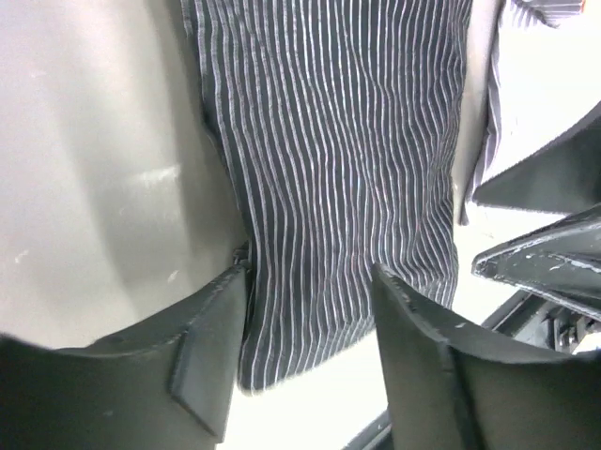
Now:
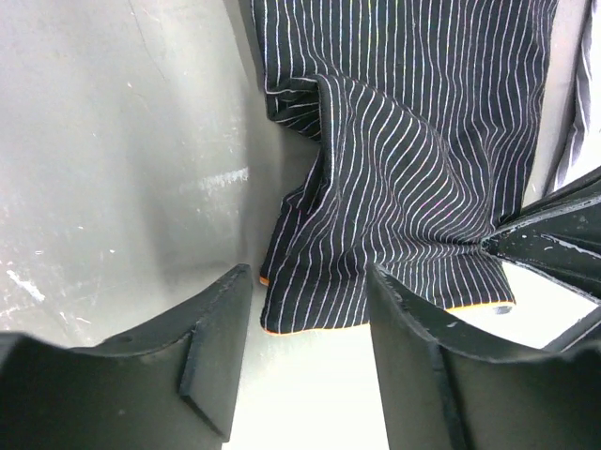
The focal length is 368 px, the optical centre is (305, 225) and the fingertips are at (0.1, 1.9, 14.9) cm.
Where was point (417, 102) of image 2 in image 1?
[356, 109]
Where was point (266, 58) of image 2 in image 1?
[201, 68]
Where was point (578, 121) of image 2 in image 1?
[491, 125]
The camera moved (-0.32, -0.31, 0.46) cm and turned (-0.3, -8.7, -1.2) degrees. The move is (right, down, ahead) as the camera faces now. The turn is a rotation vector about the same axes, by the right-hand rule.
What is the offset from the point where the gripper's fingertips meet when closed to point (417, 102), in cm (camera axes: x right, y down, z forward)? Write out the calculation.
Same point in image 1: (356, 109)
Lens distortion: small
Without the rotation = (356, 109) rotated by (0.3, 8.7, 1.2) degrees = (417, 105)
Parallax in y = 105 − 102 = 3 px, too small to triangulate
Depth ≈ 17.6 cm
Right of the camera = (x − centre x) × depth / focal length = (417 − 305) × 17.6 / 368 = 5.4 cm
Down from the camera = (y − centre y) × depth / focal length = (102 − 225) × 17.6 / 368 = -5.9 cm
From the fingertips = (right, down, depth) − fingertips = (5.4, -5.9, 17.6) − (0.1, 1.9, 14.9) = (5.3, -7.8, 2.7) cm
Between the fingers? no
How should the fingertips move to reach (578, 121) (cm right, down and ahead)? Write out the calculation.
Same point in image 1: (491, 125)
Lens distortion: small
Without the rotation = (491, 125) rotated by (0.3, 8.7, 1.2) degrees = (570, 118)
Parallax in x = 570 − 578 = -8 px, too small to triangulate
Depth ≈ 24.1 cm
Right of the camera ≈ 18.2 cm
Down from the camera ≈ -6.9 cm
From the fingertips = (right, down, depth) − fingertips = (18.2, -6.9, 24.1) − (0.1, 1.9, 14.9) = (18.1, -8.8, 9.2) cm
Between the fingers? no
